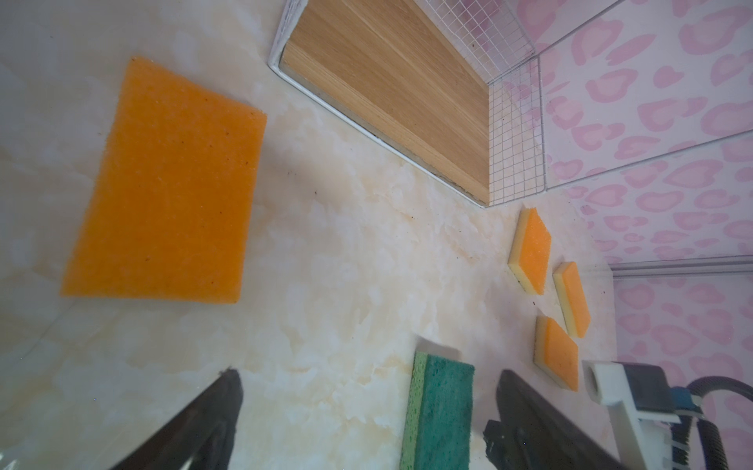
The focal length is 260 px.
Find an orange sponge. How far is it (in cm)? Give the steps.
Position in the image: (160, 245)
Opposite edges: (148, 298), (210, 91)
Apparent span = sqrt((210 - 148)**2 + (298 - 91)**2) = 216 px
True span ~ 11.3 cm
Distance from the camera = focal length * true span / apparent span = 260 * 11.3 / 216 = 13.6 cm
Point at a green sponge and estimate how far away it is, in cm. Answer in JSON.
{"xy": [440, 397], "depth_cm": 23.6}
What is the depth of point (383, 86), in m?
0.261
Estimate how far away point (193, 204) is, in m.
0.145
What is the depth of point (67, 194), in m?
0.129
